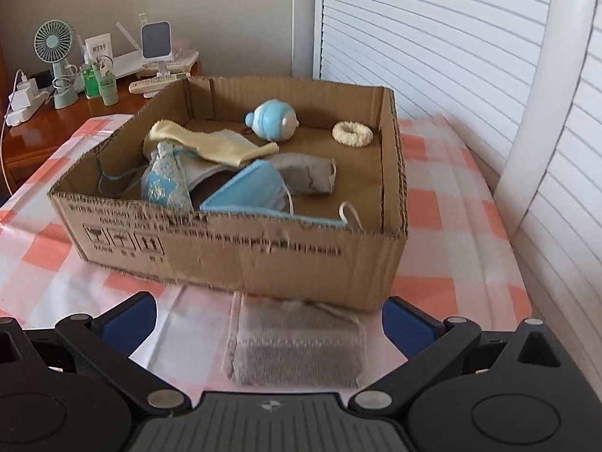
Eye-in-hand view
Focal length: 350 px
Query: Give me the width of the blue plush toy at (273,120), please. Use centimetres. Use a full sentence.
Result: Measured across, the blue plush toy at (273,120) comes to 4.6 cm.
Query: Distance from the cardboard box at (270,257) to the blue plush toy at (273,120) (centimetres)? Use a full sentence.
Result: Measured in 3D, the distance from the blue plush toy at (273,120) to the cardboard box at (270,257) is 18.5 cm.
Query: i need the depth for the blue plush toy at (273,120)
Use centimetres. Use a full sentence.
Result: The camera sees the blue plush toy at (273,120) at a depth of 34.8 cm.
